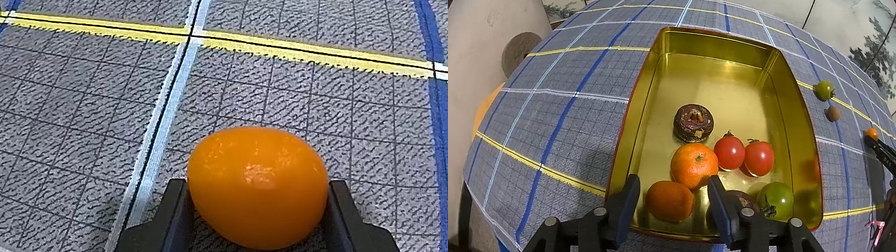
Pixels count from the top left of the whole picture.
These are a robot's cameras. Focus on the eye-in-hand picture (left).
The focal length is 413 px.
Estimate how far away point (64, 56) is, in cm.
16.8
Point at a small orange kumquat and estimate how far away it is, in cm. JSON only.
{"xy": [258, 188], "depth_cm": 9.9}
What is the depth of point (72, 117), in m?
0.147
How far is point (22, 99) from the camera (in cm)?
15.2
